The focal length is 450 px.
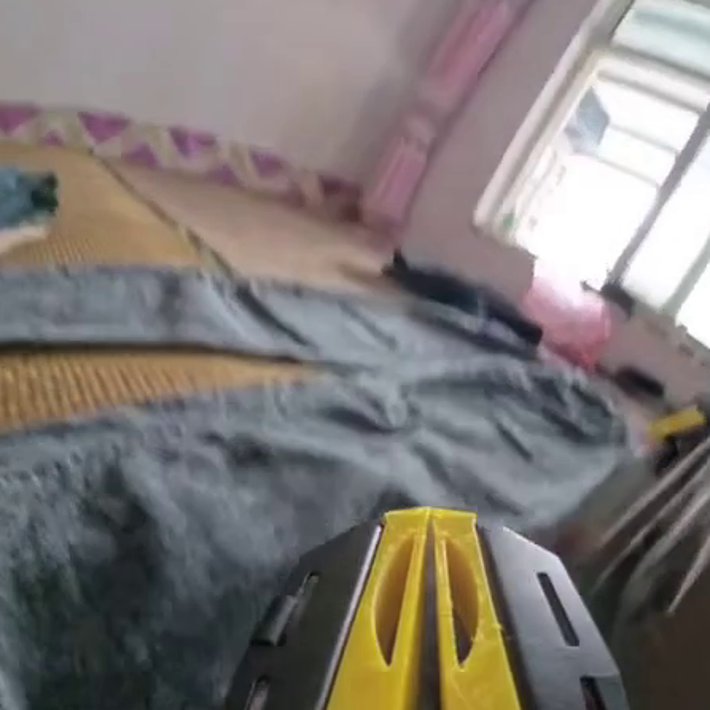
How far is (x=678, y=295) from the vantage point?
214.9cm

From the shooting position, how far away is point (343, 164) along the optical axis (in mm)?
3251

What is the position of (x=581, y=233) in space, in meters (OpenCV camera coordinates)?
(1.335, -0.828, 2.586)

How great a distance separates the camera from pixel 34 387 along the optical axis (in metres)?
0.42

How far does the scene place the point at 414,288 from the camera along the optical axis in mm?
1523

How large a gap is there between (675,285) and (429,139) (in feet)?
6.00

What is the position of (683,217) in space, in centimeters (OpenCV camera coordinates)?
(174.8, -92.0, 212.3)

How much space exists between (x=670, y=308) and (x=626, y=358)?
1.363 ft

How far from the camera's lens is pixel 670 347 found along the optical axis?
2096 millimetres

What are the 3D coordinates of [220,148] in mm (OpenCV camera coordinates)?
(-839, -1311, 2725)

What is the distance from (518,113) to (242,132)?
1656 millimetres

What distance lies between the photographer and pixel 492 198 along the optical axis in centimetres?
282.8

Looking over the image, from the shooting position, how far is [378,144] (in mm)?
3268

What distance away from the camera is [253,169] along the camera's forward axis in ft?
9.60

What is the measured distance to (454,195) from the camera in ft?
9.71

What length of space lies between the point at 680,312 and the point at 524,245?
3.423 feet
